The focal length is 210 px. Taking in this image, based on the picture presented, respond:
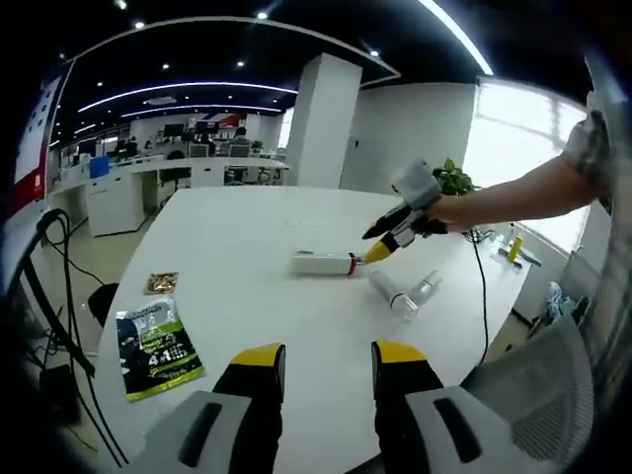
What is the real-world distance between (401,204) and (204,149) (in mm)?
4335

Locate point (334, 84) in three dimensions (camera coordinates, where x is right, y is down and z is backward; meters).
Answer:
(0.117, -2.276, -2.216)

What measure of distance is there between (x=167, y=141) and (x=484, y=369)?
5934 millimetres

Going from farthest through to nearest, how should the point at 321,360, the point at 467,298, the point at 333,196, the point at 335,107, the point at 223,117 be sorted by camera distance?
the point at 223,117, the point at 335,107, the point at 333,196, the point at 467,298, the point at 321,360

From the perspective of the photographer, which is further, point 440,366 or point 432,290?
point 432,290

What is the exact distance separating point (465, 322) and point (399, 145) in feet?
9.996

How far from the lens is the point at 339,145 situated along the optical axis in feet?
8.996

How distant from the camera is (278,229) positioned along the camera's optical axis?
56.5 centimetres

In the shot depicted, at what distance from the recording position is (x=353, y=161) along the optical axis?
141.18 inches

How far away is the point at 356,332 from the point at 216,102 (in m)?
6.580

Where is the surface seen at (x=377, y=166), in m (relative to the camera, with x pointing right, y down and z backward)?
(0.843, -1.344, -3.126)

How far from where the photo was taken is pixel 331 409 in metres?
0.172

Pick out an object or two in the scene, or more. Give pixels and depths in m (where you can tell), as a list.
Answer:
- green packet (156, 345)
- white table (237, 228): 0.523 m
- white tube (319, 263): 0.397 m
- clear bottle (400, 291)
- cable (484, 292)
- small gold packet (161, 283): 0.272 m

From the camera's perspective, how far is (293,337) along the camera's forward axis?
257 mm

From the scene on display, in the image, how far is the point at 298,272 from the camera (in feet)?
1.296

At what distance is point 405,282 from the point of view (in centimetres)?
42.9

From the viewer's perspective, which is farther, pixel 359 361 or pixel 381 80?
pixel 381 80

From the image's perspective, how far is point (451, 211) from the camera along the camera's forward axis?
300 mm
